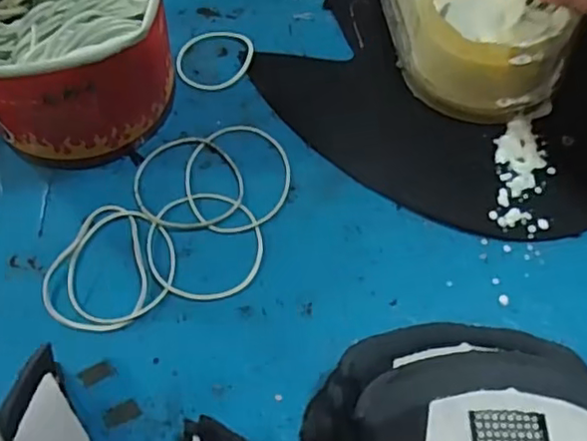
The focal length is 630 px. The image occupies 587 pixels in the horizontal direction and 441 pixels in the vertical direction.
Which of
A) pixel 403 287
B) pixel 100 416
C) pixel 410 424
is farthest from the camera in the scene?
pixel 403 287

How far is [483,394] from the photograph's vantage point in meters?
0.216

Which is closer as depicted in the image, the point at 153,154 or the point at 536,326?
the point at 536,326

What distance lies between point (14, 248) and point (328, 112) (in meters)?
0.169

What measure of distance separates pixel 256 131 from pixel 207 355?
120 millimetres

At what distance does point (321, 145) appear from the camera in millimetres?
316

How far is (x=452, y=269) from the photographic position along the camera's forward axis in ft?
0.924

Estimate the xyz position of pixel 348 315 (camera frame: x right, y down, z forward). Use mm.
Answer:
(24, 41, 271)

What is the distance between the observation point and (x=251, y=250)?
28.7 centimetres

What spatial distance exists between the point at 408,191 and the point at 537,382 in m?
0.110

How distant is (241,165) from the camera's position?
0.310 m

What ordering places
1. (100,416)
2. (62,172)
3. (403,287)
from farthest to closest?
(62,172) > (403,287) > (100,416)

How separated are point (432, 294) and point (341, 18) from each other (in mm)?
173

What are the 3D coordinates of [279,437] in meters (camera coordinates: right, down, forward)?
(-0.006, 0.085, 0.246)

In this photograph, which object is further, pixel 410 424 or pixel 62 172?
pixel 62 172

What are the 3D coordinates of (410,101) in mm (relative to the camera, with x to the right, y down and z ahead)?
(60, -62, 327)

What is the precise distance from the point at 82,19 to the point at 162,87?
5.4 cm

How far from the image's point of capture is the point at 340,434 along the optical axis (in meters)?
0.226

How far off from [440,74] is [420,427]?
17.5cm

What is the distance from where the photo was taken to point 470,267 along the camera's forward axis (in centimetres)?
28.2

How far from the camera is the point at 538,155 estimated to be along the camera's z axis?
0.308 meters

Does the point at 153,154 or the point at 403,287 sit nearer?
the point at 403,287

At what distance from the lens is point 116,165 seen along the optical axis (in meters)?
0.314
